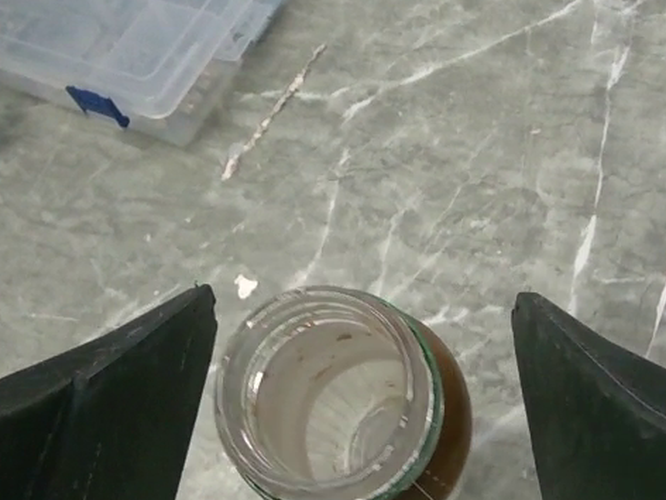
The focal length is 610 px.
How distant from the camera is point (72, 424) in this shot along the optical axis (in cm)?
8.9

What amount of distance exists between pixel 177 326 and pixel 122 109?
0.755 feet

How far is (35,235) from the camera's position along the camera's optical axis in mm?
343

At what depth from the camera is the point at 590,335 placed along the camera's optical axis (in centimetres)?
10.9

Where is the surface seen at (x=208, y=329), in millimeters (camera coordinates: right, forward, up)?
(-30, 151, -19)

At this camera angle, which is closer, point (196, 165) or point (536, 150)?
point (536, 150)

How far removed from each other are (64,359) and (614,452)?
0.281 ft

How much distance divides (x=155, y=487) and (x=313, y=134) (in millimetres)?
243

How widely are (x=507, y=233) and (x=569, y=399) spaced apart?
0.197 m

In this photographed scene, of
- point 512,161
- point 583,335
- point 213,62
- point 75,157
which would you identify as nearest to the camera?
point 583,335

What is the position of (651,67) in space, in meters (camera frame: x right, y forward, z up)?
(0.173, 0.315, 0.099)

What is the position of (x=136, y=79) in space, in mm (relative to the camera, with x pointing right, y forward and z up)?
(-101, 322, 88)

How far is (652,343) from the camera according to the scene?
0.837 feet

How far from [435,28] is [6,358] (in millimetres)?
289

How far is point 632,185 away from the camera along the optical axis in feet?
0.944

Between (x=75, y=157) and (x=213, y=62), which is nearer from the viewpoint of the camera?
(x=213, y=62)

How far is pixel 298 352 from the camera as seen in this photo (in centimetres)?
12.1

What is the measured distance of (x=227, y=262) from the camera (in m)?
0.313

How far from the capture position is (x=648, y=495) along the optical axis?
7.1cm

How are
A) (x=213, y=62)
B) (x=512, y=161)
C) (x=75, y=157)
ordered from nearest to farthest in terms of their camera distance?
1. (x=512, y=161)
2. (x=213, y=62)
3. (x=75, y=157)

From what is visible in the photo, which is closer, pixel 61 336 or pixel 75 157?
pixel 61 336

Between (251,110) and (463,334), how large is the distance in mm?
176

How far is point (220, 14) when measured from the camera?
33.7 centimetres
